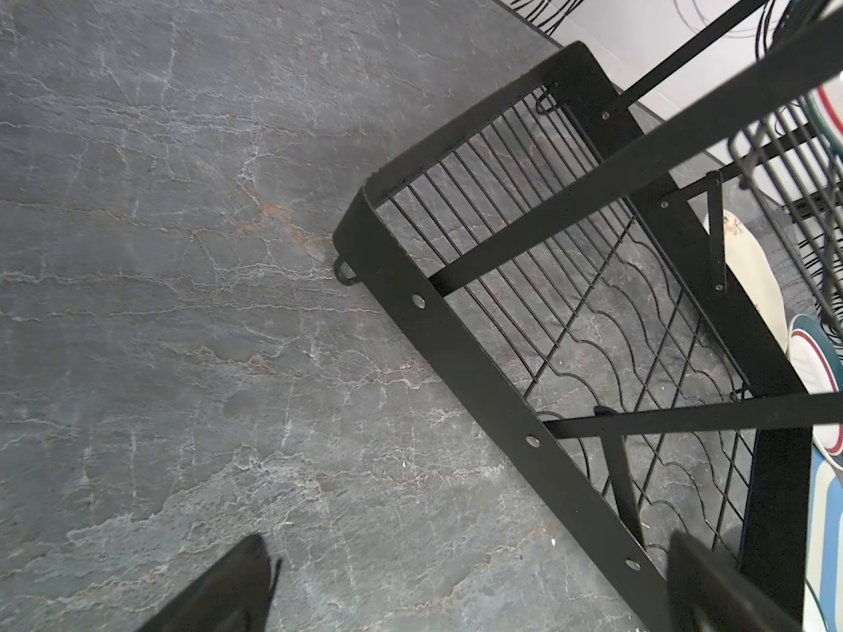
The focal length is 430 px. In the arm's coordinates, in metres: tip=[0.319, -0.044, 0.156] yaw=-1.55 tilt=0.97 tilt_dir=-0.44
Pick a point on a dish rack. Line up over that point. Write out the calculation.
Dish rack: pixel (473, 369)
Spot straight below the gripper: (300, 517)
Offset right in the picture ≈ 0.065 m
Offset up in the picture ≈ 0.067 m
Picture right, in the arm's axes = (cos(yaw), sin(yaw)) = (cos(-1.55), sin(-1.55)) = (0.021, -1.000)
Picture up, in the arm's axes = (-sin(yaw), cos(yaw)) = (1.000, 0.021)
Move = offset right × picture right + offset up × picture up = 0.065 × (0.021, -1.000) + 0.067 × (1.000, 0.021) = (0.068, -0.064) m
Goal = tip + move = (0.319, -0.044) + (0.068, -0.064) = (0.387, -0.108) m
Distance to move = √(0.068² + (-0.064)²) = 0.093 m
Lined up before the move (within 0.02 m)? 0.093 ≥ 0.02, so no
